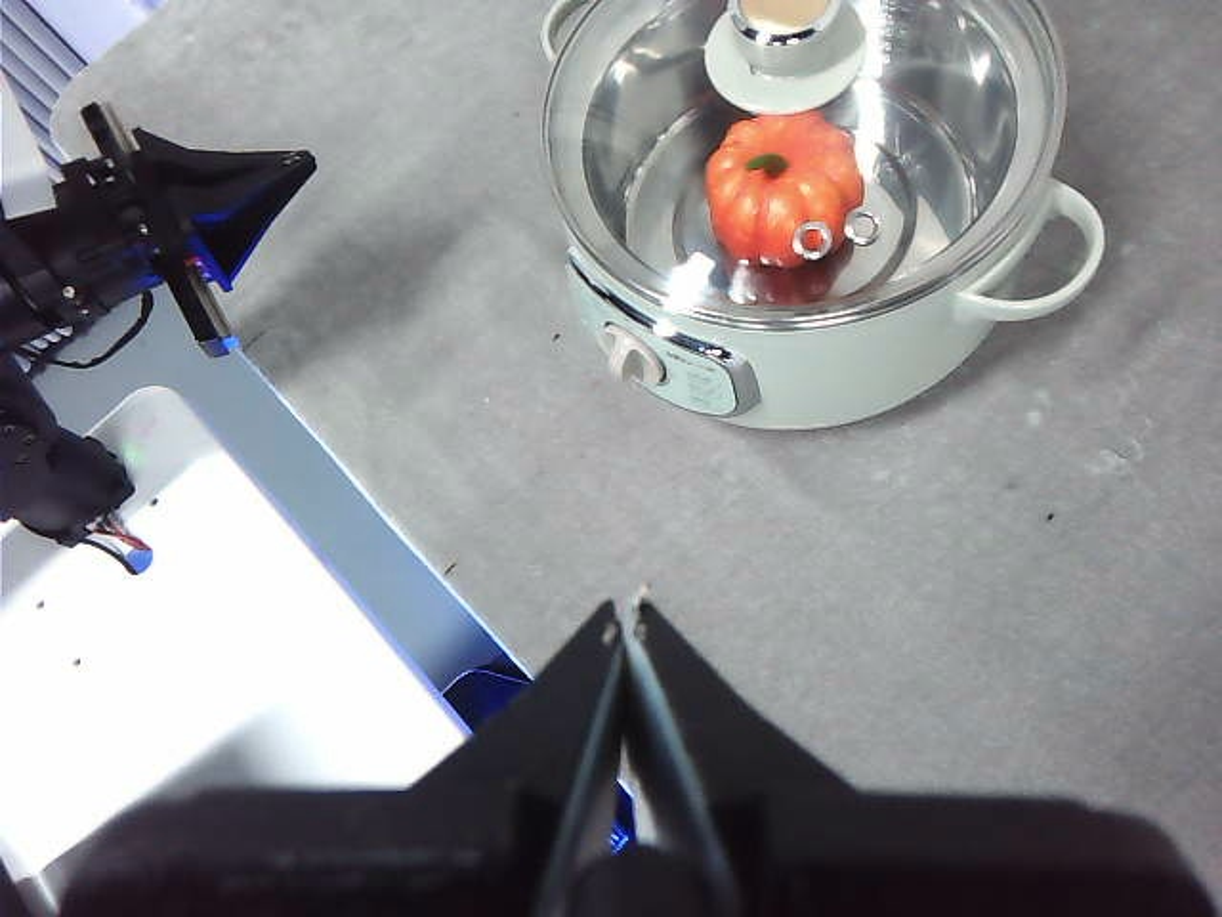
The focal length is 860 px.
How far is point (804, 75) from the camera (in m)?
0.369
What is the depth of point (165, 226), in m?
0.427
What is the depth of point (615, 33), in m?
0.456
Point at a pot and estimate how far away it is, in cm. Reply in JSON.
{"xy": [841, 365], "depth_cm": 39.6}
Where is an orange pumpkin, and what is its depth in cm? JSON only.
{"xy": [783, 186], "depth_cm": 42.7}
